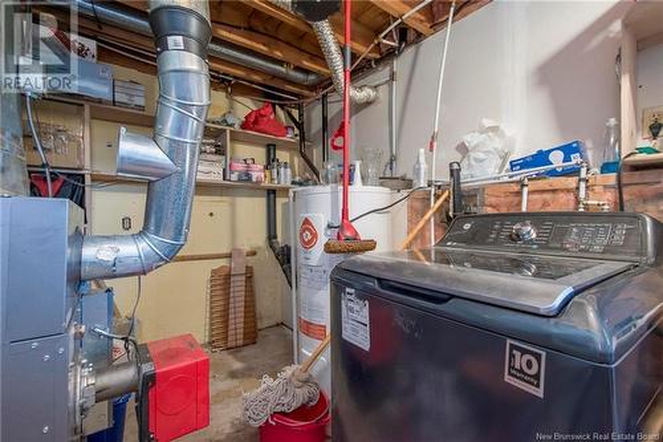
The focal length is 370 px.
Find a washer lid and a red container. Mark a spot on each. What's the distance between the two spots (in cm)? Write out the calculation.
Washer lid: at (491, 276), depth ≈ 75.2 cm
Red container: at (299, 424), depth ≈ 133.1 cm
Gap in the image plane ≈ 76.0 cm
Depth gap = 133.1 − 75.2 = 57.9 cm
Straight-line distance = √(gap in the image plane² + depth gap²) = √(76.0² + 57.9²) = 95.5 cm
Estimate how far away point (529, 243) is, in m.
1.03
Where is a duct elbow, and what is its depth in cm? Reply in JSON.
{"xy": [125, 255], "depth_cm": 101.0}
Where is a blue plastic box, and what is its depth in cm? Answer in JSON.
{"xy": [550, 159], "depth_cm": 133.8}
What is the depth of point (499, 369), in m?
0.67
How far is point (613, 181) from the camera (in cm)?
118.3
